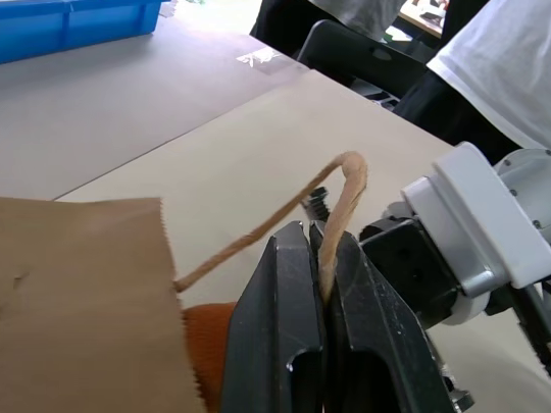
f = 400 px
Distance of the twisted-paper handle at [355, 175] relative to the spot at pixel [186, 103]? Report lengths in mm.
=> approx 405 mm
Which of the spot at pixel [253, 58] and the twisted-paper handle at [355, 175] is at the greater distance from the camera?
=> The spot at pixel [253, 58] is the farther one.
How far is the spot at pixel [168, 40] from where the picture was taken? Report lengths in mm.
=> Close to 578 mm.
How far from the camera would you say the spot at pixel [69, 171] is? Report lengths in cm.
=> That's 30.9 cm.
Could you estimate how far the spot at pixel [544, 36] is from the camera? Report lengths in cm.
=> Maybe 65.5 cm.
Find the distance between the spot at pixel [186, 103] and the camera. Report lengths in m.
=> It's roughly 0.454 m from the lens.
